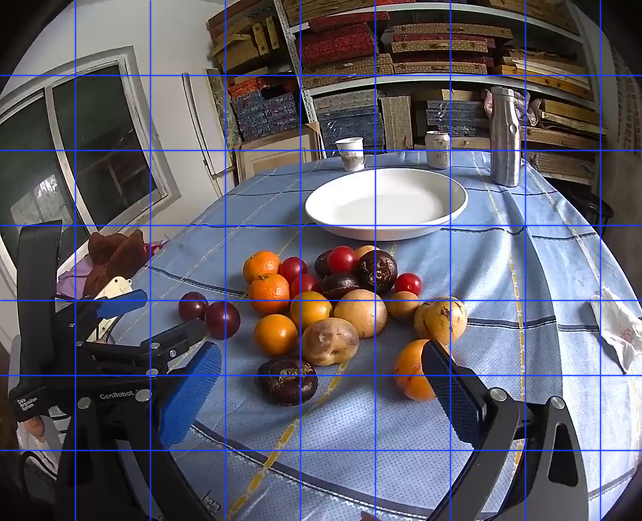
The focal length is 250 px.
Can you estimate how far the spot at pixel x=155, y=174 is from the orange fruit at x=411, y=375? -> 162.6 centimeters
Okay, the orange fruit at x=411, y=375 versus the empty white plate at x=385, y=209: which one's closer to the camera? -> the orange fruit
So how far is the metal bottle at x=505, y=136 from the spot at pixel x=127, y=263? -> 106.1 centimeters
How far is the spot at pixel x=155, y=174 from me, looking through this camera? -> 116.0 centimeters
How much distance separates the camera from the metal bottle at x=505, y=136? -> 32.7 centimeters
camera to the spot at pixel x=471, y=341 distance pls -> 17.2 centimeters
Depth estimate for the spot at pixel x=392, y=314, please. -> 20.7 centimeters
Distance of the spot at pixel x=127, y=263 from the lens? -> 62.3 centimeters
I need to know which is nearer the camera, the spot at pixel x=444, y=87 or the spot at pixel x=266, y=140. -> the spot at pixel x=444, y=87
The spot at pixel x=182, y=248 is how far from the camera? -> 45.6 centimeters
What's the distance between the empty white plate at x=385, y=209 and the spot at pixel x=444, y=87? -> 128.3 centimeters
